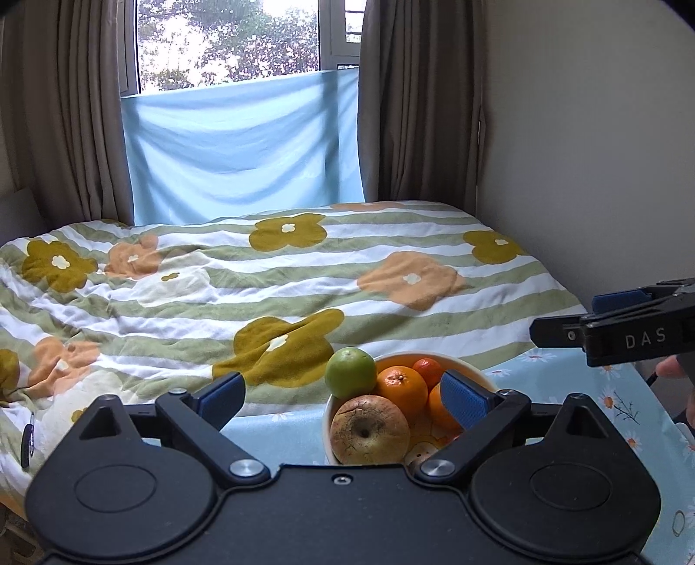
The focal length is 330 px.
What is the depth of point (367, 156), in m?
1.355
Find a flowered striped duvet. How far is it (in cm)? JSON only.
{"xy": [134, 314], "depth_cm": 77.3}
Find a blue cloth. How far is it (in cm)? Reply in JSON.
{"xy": [264, 144], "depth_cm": 133.0}
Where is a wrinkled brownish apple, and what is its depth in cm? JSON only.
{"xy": [370, 432], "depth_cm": 26.2}
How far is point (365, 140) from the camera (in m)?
1.305
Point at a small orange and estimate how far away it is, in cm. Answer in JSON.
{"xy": [402, 385], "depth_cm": 31.6}
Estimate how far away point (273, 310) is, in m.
0.793
